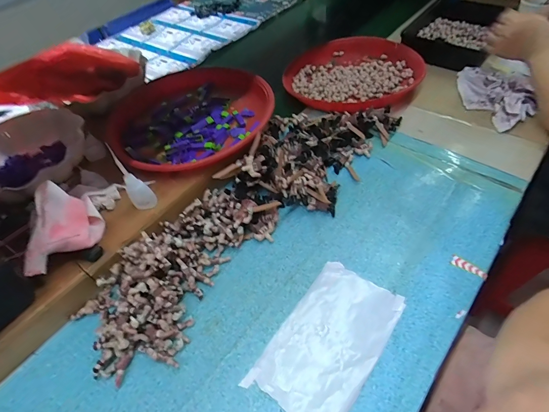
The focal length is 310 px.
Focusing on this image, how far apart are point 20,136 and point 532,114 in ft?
3.323

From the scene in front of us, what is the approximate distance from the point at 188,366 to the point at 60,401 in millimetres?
161

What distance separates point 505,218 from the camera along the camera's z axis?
19.18 inches

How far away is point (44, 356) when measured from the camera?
0.416 m

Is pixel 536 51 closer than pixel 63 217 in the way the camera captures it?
No

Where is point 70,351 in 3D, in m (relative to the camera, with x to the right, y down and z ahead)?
(-0.279, 0.198, 0.417)

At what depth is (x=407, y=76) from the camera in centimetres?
70.0

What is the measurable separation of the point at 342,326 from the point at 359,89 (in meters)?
0.501

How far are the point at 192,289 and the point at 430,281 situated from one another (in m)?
0.341

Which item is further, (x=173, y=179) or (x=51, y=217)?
(x=173, y=179)

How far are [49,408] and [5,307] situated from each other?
13.6 cm

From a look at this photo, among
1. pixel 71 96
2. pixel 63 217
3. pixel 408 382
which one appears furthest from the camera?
pixel 71 96

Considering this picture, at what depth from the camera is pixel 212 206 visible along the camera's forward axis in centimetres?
50.1

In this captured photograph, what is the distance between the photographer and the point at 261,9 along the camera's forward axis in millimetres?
995

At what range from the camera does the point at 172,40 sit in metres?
0.958

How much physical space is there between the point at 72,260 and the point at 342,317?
0.387 meters

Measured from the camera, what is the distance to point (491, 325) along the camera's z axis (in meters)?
0.992

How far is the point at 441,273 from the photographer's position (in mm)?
437

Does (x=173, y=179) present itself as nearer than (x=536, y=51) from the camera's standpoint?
Yes

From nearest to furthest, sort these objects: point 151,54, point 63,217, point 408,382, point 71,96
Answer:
point 408,382 → point 63,217 → point 71,96 → point 151,54

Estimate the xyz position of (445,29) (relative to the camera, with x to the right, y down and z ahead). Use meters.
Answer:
(0.442, -0.456, 0.790)

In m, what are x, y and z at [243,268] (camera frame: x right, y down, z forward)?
(-0.047, 0.097, 0.472)

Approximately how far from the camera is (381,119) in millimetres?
606
